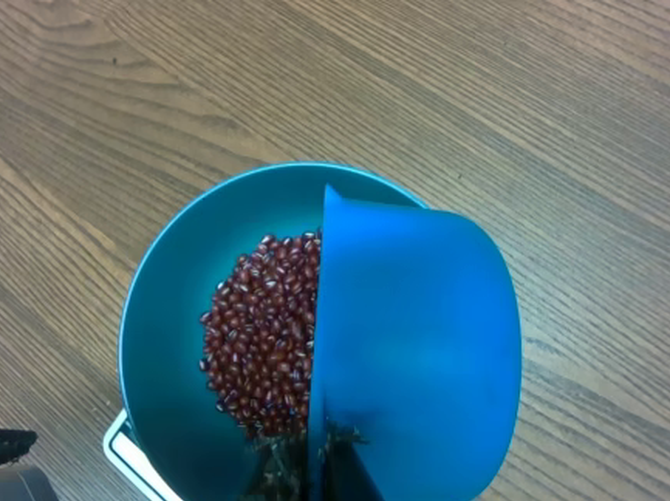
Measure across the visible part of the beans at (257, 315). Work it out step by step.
True size ≈ 10.9 cm
Endpoints: (249, 438), (263, 239)
Size in pixels = √((263 − 249)² + (438 − 239)²) = 199 px
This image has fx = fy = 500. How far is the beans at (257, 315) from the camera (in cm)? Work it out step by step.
Distance from the camera = focal length × true size ÷ size in pixels = 500 × 10.9 ÷ 199 = 27.4 cm
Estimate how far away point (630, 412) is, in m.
0.292
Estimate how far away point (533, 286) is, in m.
0.309
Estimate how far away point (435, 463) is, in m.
0.104
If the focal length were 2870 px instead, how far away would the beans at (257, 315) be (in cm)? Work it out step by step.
Distance from the camera = focal length × true size ÷ size in pixels = 2870 × 10.9 ÷ 199 = 157.2 cm
